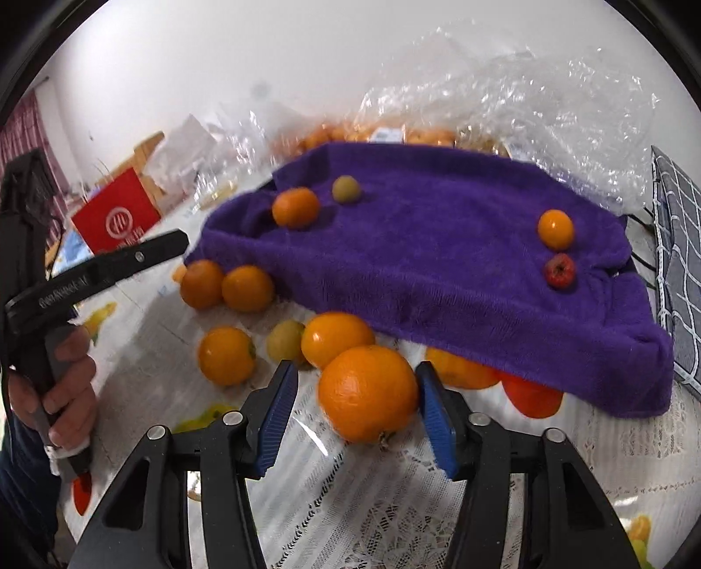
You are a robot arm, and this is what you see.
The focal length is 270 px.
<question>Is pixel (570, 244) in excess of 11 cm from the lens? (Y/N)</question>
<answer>Y</answer>
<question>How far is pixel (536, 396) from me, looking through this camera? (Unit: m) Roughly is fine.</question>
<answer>0.11</answer>
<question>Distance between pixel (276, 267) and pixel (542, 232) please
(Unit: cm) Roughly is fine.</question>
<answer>19</answer>
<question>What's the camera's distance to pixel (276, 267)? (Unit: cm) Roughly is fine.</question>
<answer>16</answer>
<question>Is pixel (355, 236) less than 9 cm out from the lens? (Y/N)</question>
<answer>N</answer>
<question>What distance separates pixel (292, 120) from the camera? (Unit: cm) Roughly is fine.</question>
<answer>35</answer>
